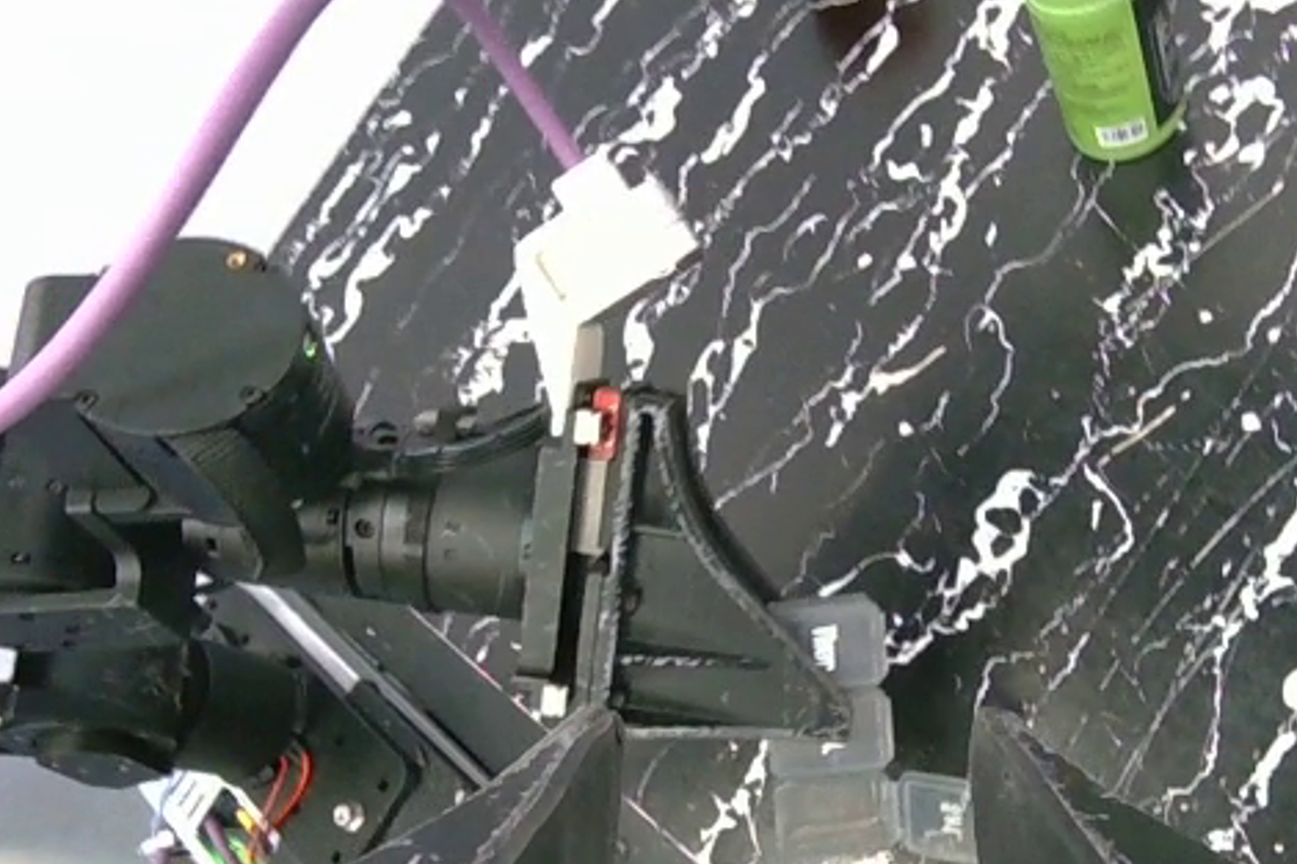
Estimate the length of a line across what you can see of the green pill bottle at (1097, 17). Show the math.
Physical size ≈ 4.5 cm
Edge pixels: (1036, 26), (1161, 8)
Apparent size = √((1161 - 1036)² + (26 - 8)²) = 126 px
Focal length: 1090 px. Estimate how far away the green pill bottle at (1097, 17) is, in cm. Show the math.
Depth = focal length · physical size / apparent size = 1090 · 4.5 / 126 = 38.9 cm
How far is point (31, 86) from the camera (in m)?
0.598
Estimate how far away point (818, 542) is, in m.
0.457
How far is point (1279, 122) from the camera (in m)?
0.429
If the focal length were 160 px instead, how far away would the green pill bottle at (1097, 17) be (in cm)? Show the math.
Depth = focal length · physical size / apparent size = 160 · 4.5 / 126 = 5.7 cm
